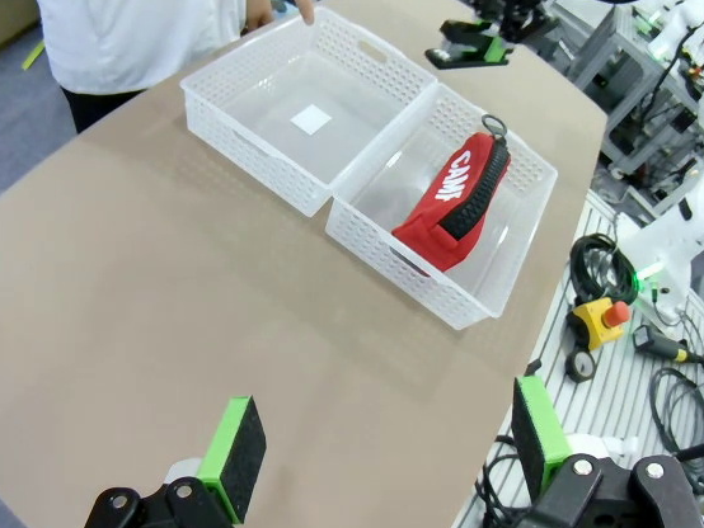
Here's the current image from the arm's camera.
The camera sees the spot at (x=193, y=23) at a depth of 60 centimeters.
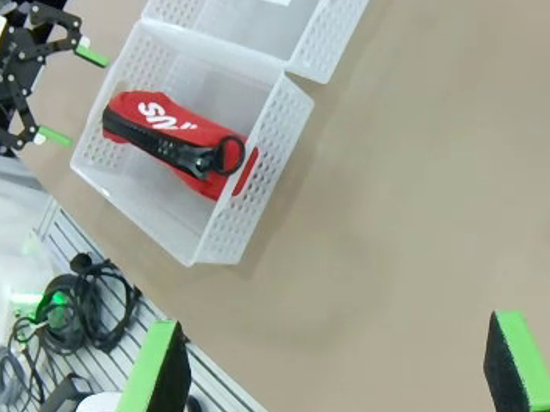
The camera sees the spot at (x=367, y=263) at a depth of 51 centimeters.
